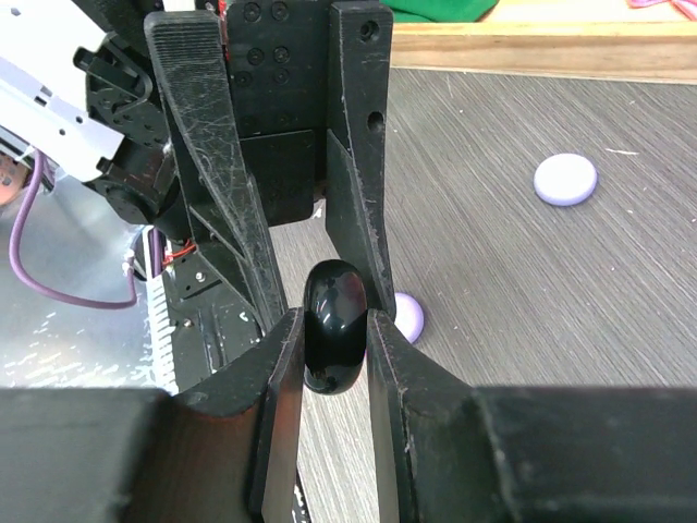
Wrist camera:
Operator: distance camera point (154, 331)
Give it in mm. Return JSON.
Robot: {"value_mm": 482}
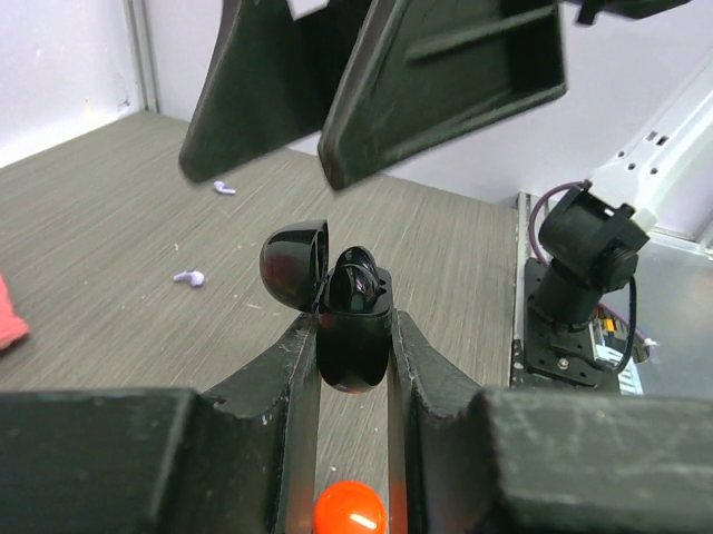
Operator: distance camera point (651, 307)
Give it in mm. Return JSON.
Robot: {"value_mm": 541}
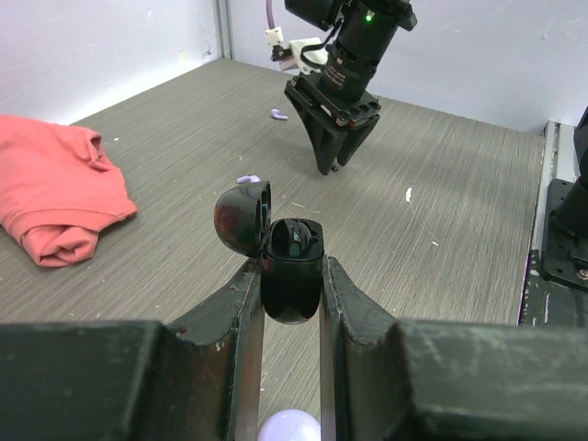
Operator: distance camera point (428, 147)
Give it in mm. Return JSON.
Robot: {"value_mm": 571}
